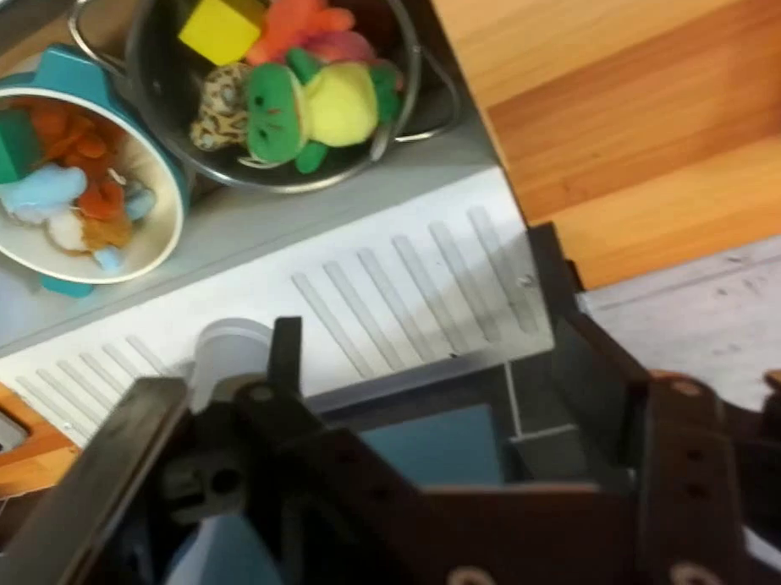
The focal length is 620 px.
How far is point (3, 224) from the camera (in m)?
0.36
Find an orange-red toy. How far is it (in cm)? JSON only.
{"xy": [294, 13], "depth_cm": 28.6}
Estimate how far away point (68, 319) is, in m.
0.38
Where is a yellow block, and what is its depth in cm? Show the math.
Pixel: (223, 22)
Edge pixels: (195, 4), (254, 42)
Apparent size = sqrt((254 - 195)^2 + (42 - 4)^2) = 70 px
Physical size ≈ 3.1 cm
Distance from the camera = focal length * physical size / apparent size = 620 * 3.1 / 70 = 27.5 cm
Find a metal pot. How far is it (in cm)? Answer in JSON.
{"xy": [166, 104], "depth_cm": 30.1}
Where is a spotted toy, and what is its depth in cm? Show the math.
Pixel: (223, 104)
Edge pixels: (216, 150), (222, 66)
Apparent size = sqrt((222 - 216)^2 + (150 - 66)^2) = 84 px
Physical size ≈ 4.0 cm
Distance from the camera = focal length * physical size / apparent size = 620 * 4.0 / 84 = 29.5 cm
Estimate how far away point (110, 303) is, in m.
0.36
